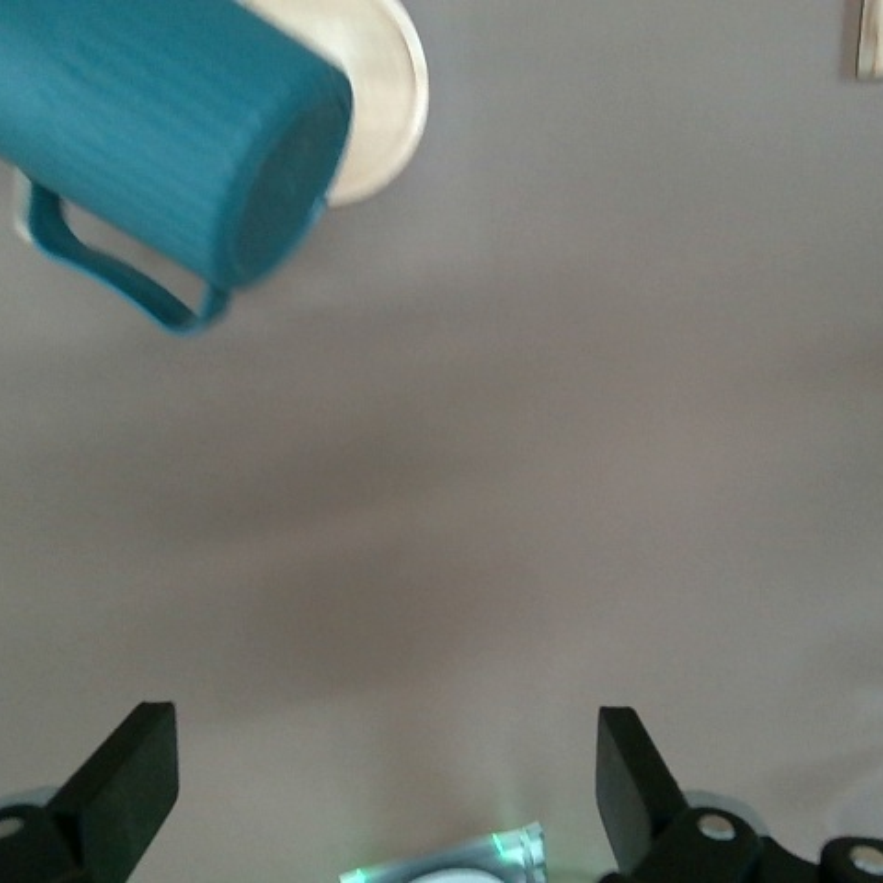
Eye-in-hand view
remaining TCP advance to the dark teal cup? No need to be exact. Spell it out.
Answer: three centimetres
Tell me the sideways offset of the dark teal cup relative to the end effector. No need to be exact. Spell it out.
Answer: six centimetres left
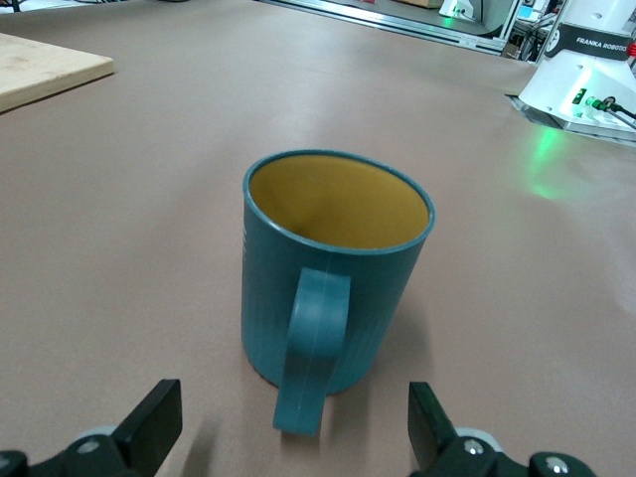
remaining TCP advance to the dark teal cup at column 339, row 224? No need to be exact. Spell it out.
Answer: five centimetres
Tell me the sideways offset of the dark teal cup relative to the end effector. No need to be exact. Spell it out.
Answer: two centimetres right
